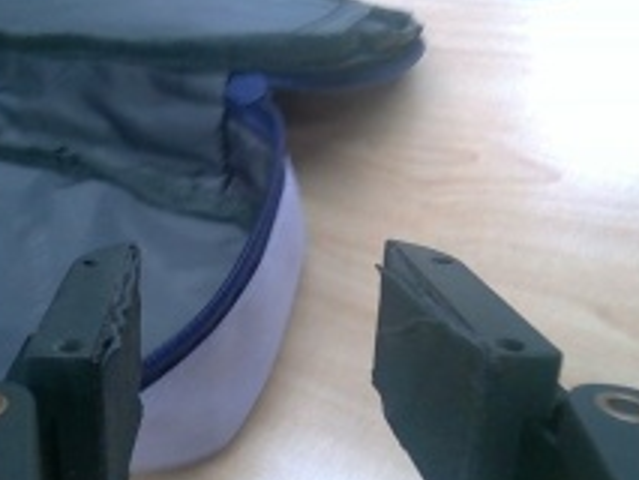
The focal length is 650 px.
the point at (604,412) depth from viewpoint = 7.1 centimeters
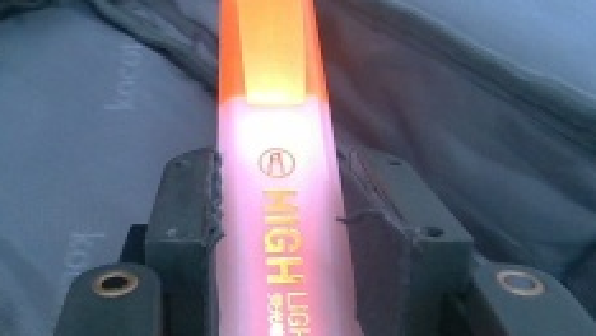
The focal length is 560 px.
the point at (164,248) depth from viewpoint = 7.2 centimeters
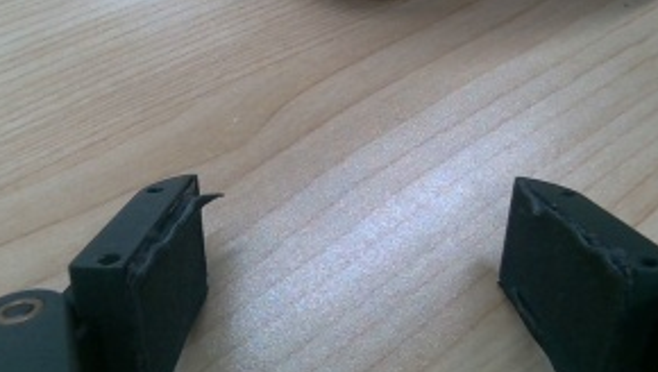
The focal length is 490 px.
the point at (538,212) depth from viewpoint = 8.0 centimeters
